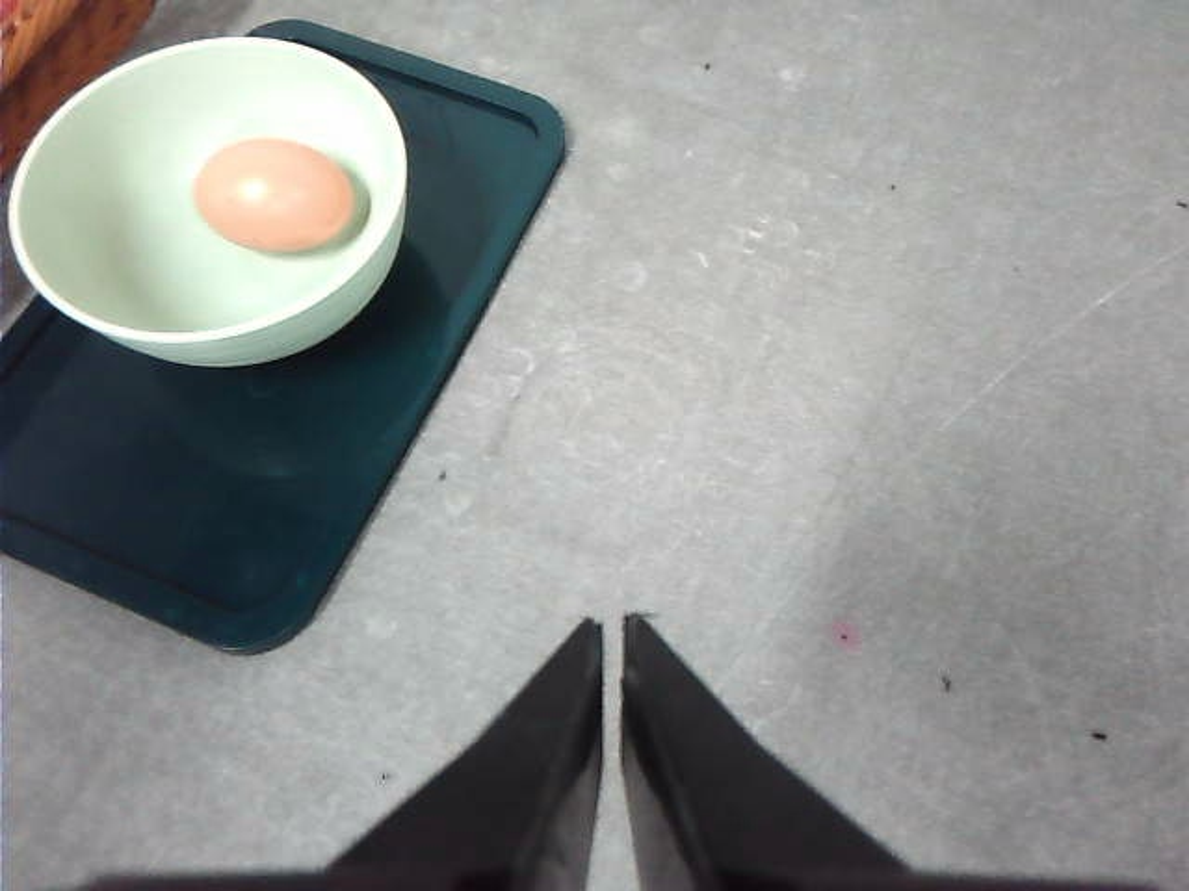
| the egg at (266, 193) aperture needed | 58 millimeters |
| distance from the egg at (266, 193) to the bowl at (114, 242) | 61 millimeters |
